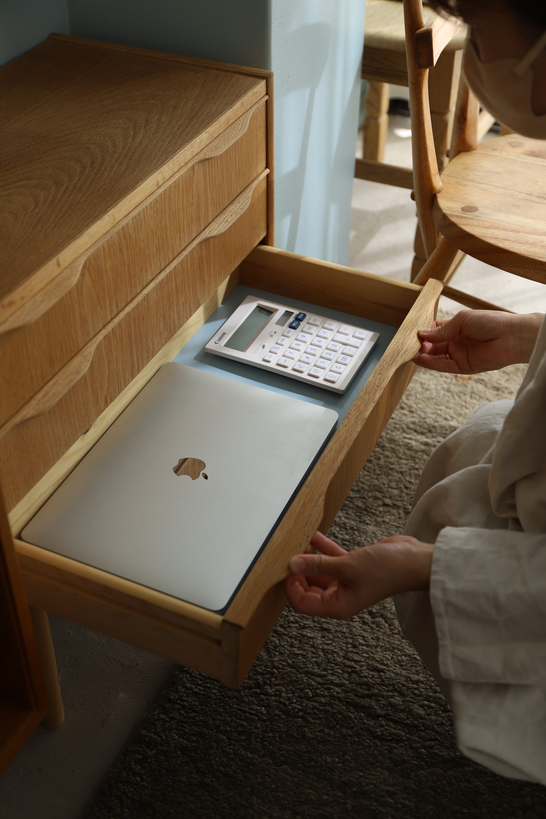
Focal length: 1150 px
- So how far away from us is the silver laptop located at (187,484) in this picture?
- about 1.208 m
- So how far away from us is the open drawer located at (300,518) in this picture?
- about 1.115 m
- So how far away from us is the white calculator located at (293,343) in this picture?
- about 1.395 m
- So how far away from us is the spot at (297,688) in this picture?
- about 1.409 m
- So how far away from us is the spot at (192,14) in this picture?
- about 1.363 m
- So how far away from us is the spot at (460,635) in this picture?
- about 1.054 m
